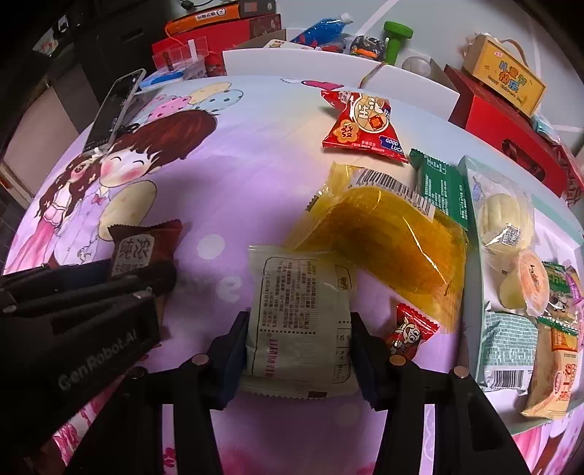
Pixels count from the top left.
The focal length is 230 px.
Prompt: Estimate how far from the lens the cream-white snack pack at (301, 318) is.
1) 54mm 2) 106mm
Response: 2

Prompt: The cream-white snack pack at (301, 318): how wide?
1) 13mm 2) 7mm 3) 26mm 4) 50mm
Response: 4

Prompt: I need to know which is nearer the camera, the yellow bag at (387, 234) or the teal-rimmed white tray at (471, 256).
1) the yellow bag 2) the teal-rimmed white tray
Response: 1

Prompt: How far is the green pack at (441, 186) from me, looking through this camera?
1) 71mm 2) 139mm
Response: 2

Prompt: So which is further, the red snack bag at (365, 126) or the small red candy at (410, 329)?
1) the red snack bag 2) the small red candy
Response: 1

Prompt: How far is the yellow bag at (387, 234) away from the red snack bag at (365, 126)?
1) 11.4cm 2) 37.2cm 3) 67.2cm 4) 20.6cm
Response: 1

